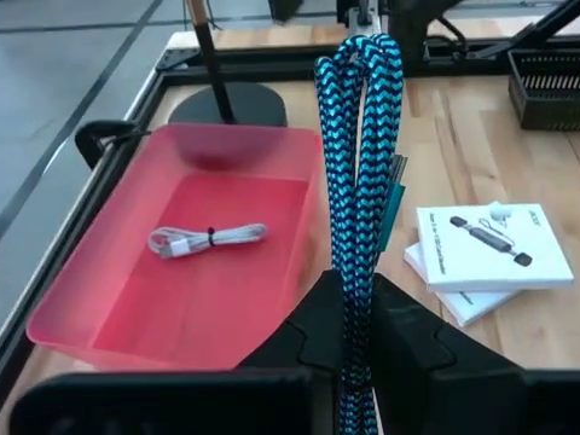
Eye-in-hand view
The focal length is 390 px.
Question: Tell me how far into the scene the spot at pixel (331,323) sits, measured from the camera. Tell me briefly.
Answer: The depth of the spot at pixel (331,323) is 7.3 centimetres.

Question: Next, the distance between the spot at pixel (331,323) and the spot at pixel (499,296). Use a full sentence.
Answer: The vector from the spot at pixel (331,323) to the spot at pixel (499,296) has a length of 30.5 centimetres.

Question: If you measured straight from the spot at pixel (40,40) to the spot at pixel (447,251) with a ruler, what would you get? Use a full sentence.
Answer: Measured in 3D, the distance from the spot at pixel (40,40) to the spot at pixel (447,251) is 339.7 centimetres.

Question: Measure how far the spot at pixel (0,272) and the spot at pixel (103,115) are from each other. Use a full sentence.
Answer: The straight-line distance between the spot at pixel (0,272) and the spot at pixel (103,115) is 97.3 centimetres.

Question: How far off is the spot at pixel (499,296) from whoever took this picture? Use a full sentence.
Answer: From the viewpoint of this photo, the spot at pixel (499,296) is 32.0 centimetres away.

